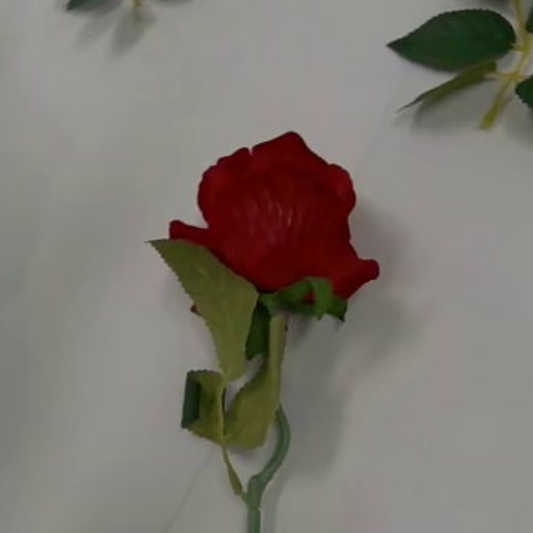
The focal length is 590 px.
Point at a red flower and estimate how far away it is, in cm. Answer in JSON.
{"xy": [277, 212], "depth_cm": 23.2}
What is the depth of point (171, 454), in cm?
27.9
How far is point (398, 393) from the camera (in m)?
0.246
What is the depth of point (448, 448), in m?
0.230
